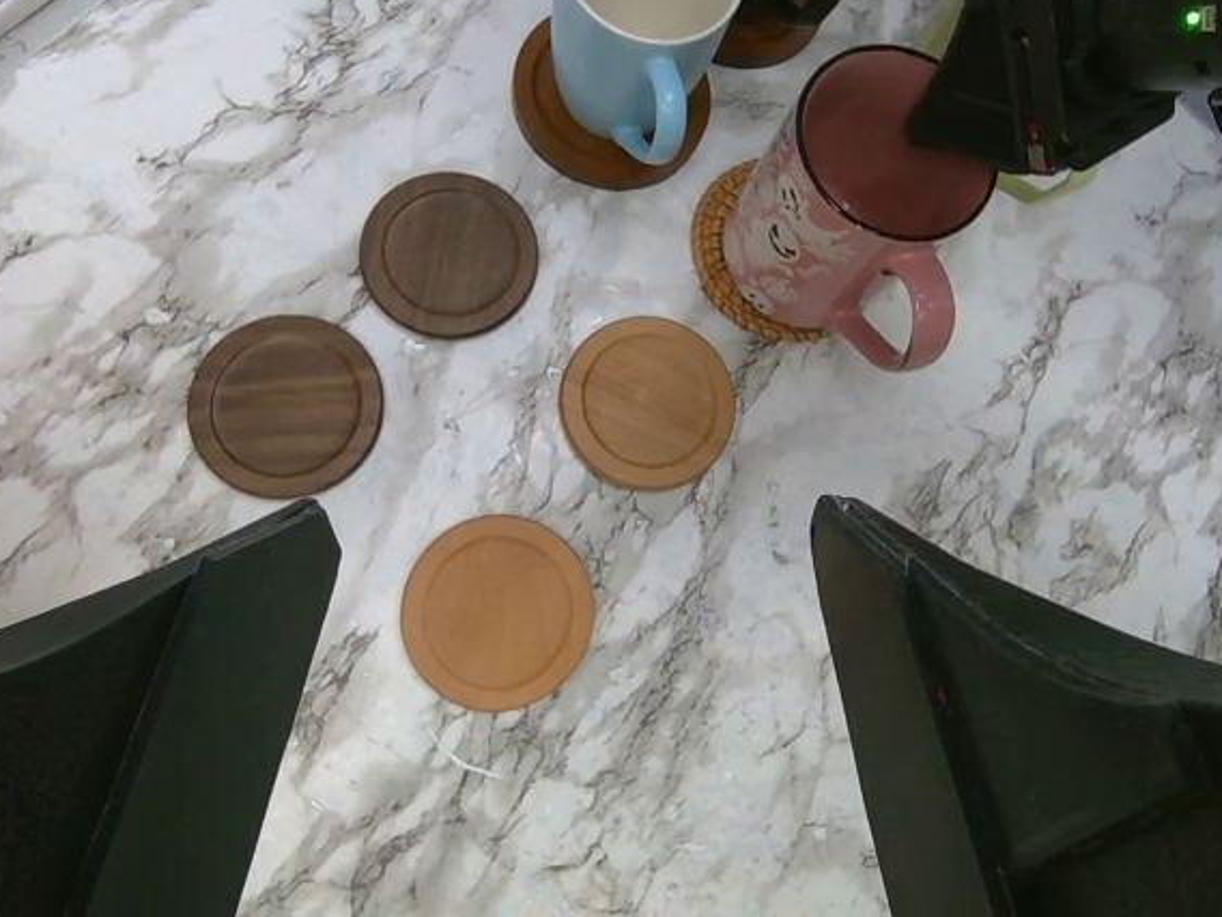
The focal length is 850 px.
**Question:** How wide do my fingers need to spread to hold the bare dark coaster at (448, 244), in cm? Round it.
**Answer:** 9 centimeters

